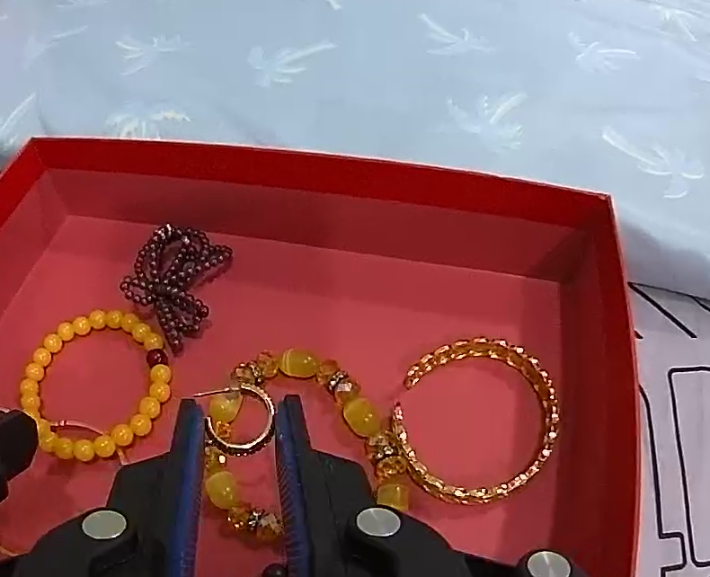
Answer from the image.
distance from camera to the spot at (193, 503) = 0.085 m
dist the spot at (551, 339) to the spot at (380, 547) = 0.145 m
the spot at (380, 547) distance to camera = 0.074 m
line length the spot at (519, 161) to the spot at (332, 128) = 0.079 m
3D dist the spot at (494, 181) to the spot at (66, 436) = 0.176 m
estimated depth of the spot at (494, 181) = 0.187 m
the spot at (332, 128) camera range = 0.228 m
